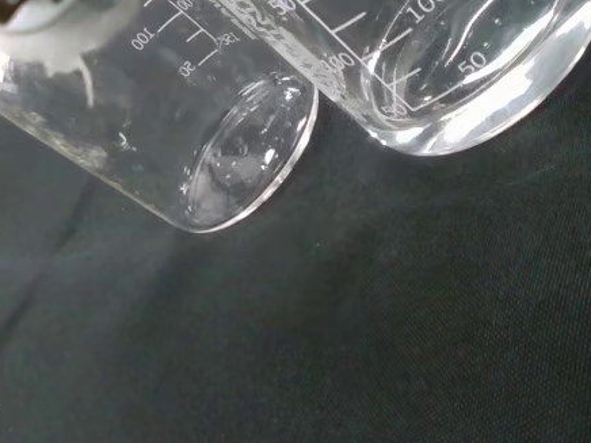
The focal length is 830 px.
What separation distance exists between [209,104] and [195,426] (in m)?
0.092

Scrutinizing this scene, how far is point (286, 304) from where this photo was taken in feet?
0.648

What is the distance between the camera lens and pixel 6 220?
1.238ft

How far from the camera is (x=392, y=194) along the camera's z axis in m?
0.191

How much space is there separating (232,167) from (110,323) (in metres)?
0.063

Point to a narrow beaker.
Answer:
[235,157]

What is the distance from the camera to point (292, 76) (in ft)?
0.797

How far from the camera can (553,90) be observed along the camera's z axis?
172mm

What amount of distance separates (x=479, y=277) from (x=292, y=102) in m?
0.099

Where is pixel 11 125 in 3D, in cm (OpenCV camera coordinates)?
(-15.7, -5.3, 45.7)

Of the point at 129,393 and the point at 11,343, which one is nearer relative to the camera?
the point at 129,393

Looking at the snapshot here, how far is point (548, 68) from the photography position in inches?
6.72

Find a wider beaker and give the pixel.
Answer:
(477,35)

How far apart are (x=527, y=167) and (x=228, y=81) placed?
100 mm

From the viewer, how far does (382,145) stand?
0.668 ft

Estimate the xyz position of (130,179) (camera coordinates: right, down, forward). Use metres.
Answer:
(-0.046, -0.012, 0.230)

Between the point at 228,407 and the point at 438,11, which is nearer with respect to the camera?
the point at 438,11

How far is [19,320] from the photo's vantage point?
0.305m
